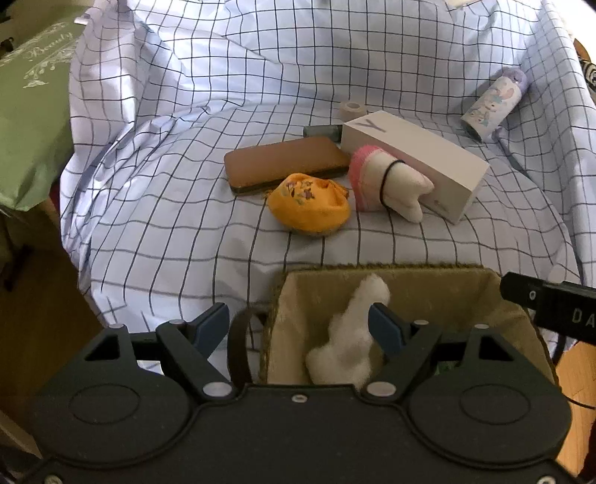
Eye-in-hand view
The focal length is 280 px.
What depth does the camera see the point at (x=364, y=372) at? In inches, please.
About 8.2 inches.

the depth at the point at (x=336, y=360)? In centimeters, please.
About 21.0 centimeters.

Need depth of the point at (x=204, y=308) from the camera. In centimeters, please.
About 24.2 centimeters.

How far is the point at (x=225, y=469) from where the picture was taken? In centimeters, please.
About 3.6 centimeters.

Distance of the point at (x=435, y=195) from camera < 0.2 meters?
No.

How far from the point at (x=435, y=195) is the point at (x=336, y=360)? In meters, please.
About 0.203 meters.

